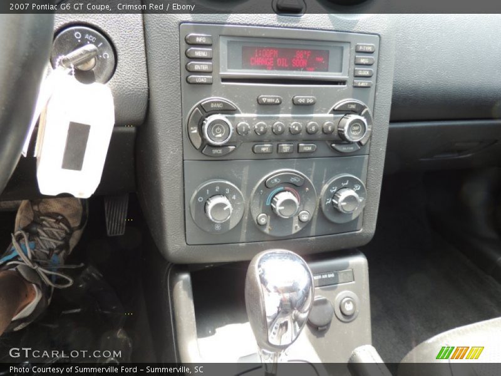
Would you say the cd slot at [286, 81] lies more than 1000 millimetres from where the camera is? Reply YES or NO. NO
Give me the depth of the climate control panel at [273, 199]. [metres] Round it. ~0.68 metres
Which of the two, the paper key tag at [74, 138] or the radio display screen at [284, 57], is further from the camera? the radio display screen
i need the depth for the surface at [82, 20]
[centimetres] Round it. ~61 centimetres
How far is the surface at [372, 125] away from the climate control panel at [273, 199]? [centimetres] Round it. ~13 centimetres
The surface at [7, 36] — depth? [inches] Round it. ~18 inches
